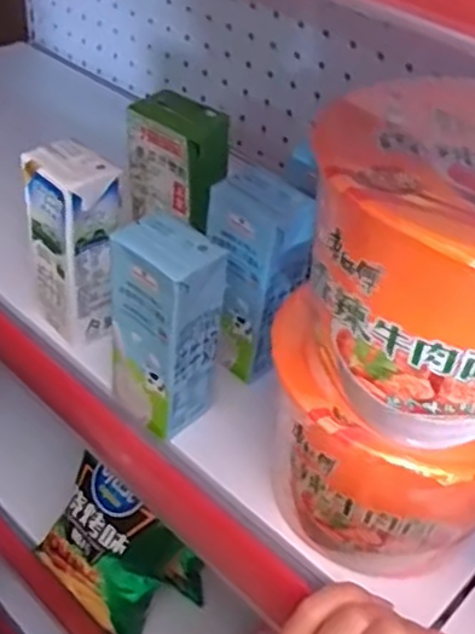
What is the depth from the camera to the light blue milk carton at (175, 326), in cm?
41.3
